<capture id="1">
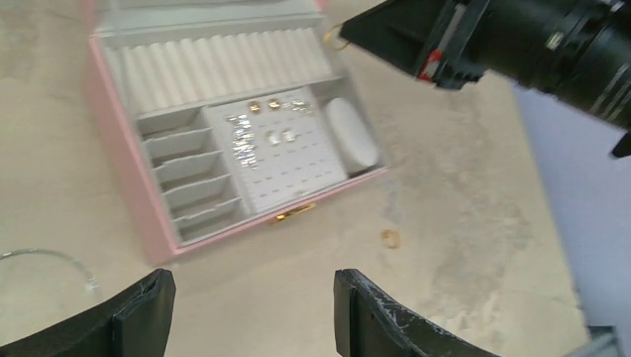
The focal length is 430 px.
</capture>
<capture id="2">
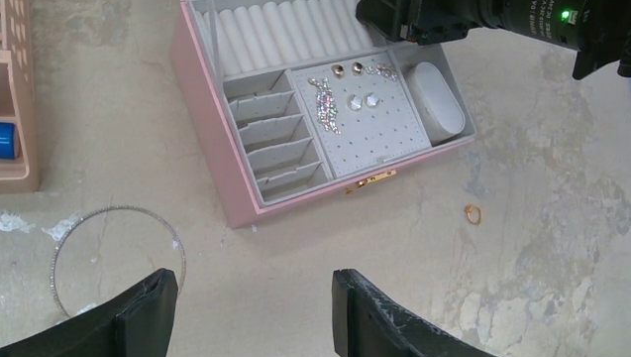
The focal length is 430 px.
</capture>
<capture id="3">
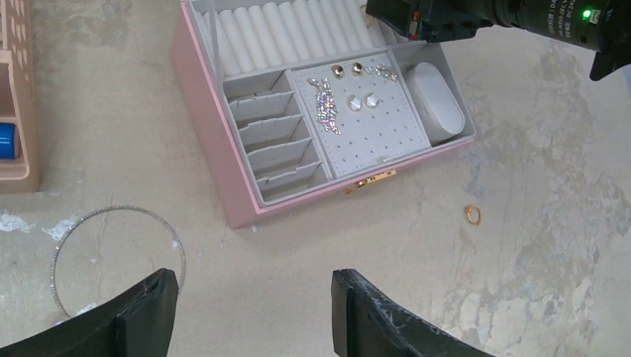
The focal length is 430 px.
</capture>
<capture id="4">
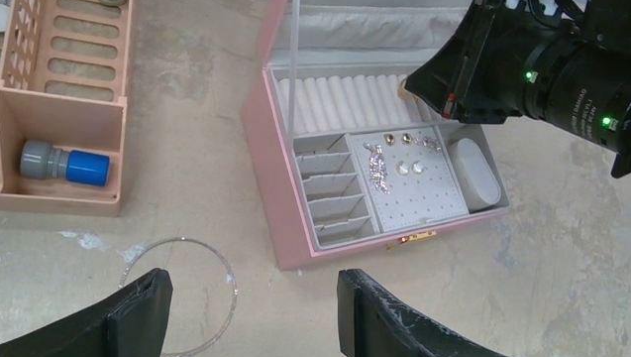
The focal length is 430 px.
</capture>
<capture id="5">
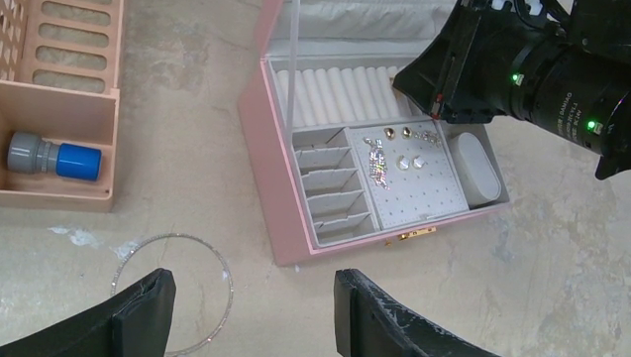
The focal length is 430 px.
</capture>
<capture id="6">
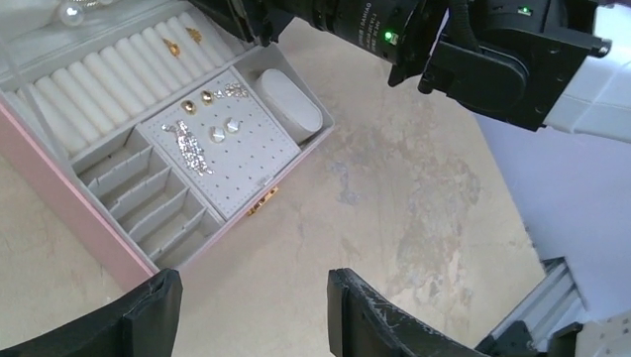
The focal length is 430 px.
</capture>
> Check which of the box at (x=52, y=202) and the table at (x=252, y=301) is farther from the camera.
table
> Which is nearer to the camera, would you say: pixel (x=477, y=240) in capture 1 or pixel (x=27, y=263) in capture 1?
pixel (x=27, y=263) in capture 1
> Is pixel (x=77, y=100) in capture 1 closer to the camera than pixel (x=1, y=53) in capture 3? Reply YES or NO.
NO
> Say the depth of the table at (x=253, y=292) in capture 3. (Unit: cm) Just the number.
36.6
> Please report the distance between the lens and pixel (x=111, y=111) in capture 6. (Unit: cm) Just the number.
30.2
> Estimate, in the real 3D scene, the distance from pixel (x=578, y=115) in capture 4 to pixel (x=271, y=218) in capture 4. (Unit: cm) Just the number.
25.2
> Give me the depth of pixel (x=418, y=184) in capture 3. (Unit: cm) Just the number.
47.2
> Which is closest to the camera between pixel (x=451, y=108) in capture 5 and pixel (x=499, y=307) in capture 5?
pixel (x=451, y=108) in capture 5
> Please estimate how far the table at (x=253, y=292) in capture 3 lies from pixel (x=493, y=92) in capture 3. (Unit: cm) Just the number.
39.5
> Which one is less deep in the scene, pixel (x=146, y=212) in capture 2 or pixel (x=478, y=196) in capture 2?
pixel (x=146, y=212) in capture 2
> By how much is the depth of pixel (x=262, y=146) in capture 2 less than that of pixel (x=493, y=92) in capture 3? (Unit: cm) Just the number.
22.1
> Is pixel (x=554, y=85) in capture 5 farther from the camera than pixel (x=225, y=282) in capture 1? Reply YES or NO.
NO
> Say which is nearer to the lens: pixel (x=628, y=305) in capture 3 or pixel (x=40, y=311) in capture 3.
pixel (x=40, y=311) in capture 3
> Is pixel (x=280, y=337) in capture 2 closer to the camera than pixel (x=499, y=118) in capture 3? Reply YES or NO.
YES
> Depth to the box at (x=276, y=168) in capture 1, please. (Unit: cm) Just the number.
35.6
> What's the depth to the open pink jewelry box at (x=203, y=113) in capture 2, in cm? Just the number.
34.1
